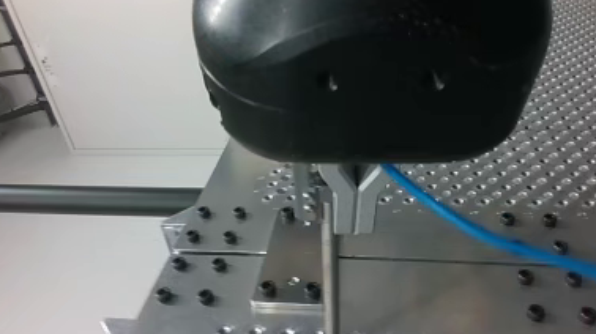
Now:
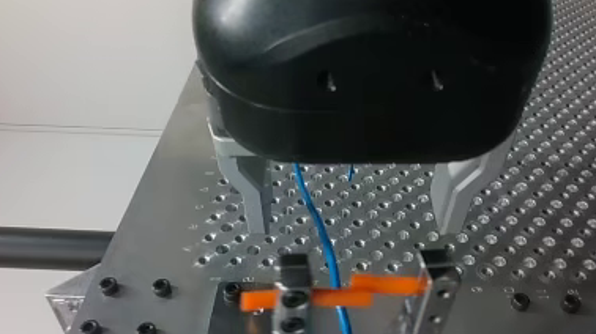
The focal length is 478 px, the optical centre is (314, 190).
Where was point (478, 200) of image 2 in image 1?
[486, 155]
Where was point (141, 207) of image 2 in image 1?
[223, 166]
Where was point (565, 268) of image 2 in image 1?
[551, 198]
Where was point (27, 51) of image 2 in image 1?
[124, 83]
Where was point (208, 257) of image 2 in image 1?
[271, 196]
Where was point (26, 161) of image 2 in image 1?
[122, 179]
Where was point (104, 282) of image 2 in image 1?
[201, 209]
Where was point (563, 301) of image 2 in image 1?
[543, 218]
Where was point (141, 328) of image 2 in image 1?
[226, 233]
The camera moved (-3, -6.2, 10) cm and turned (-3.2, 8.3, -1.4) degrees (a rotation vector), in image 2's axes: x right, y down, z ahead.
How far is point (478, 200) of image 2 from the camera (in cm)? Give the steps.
In image 1: (486, 155)
Lens distortion: small
Corrected for the turn = (486, 155) rotated by (3.2, -8.3, 1.4) degrees = (413, 133)
Parallax in y = 133 - 200 = -67 px
Pixels from centre = 133 - 190 = -57 px
Depth = (focal length · move down - pixels from centre · move ahead) / parallax = (478 · (-6.2) - (-57) · 10) / (-67) = (-2963.6 - (-570)) / (-67) = -2393.6 / (-67) = 35.7 cm
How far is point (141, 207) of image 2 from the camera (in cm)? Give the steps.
In image 1: (223, 166)
Lens distortion: small
Corrected for the turn = (223, 166) rotated by (3.2, -8.3, 1.4) degrees = (149, 134)
Parallax in y = 134 - 207 = -73 px
Pixels from centre = 134 - 190 = -56 px
Depth = (focal length · move down - pixels from centre · move ahead) / parallax = (478 · (-6.2) - (-56) · 10) / (-73) = (-2963.6 - (-560)) / (-73) = -2403.6 / (-73) = 32.9 cm
